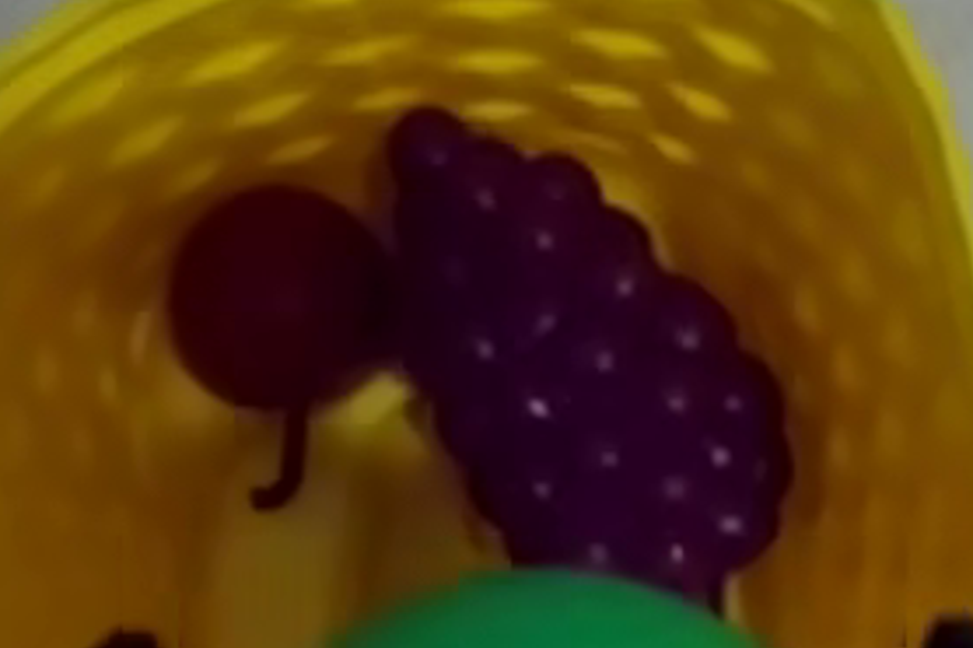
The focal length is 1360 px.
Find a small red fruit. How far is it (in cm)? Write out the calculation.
Position in the image: (267, 299)
Opposite edges: (199, 379), (387, 285)
Span in the image = sqrt((387 - 199)^2 + (379 - 285)^2) = 210 px
Physical span: about 4.9 cm
Distance = focal length * physical span / span in the image = 1360 * 4.9 / 210 = 31.7 cm
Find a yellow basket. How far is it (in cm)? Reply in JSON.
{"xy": [953, 341], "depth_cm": 22.8}
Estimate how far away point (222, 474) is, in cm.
31.7
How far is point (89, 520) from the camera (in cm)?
28.6
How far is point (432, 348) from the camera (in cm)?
29.7
